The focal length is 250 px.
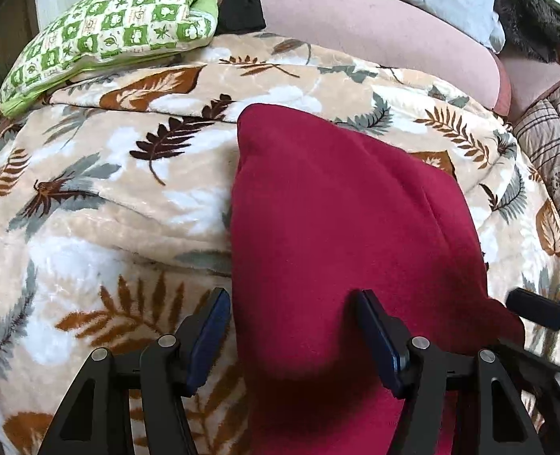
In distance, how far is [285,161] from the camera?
0.141 meters

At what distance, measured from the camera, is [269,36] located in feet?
1.222

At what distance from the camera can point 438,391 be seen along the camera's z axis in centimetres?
4.7

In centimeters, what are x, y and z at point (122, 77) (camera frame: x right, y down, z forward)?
(-26.4, -25.0, 29.0)

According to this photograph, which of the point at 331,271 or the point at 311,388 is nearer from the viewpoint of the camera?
the point at 311,388

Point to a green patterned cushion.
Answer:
(108, 38)

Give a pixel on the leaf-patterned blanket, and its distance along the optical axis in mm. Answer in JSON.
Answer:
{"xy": [95, 213], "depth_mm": 170}

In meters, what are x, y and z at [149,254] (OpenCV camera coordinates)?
(-0.097, 0.019, 0.164)

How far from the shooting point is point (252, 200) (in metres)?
0.135

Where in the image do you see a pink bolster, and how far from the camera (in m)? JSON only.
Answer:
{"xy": [375, 34], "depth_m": 0.361}

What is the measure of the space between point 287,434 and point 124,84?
0.455m

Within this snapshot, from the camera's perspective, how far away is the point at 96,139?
23.2cm

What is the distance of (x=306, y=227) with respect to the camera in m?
0.123

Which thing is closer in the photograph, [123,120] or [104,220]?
[104,220]

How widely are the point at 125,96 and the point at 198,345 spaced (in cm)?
34.7

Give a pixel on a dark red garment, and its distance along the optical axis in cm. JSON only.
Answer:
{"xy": [335, 229], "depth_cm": 12.5}

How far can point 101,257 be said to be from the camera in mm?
158

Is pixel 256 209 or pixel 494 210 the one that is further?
pixel 494 210

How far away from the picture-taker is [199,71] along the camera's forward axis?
0.299m

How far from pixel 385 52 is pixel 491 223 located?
0.393m

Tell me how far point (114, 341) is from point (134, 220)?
9.8 centimetres
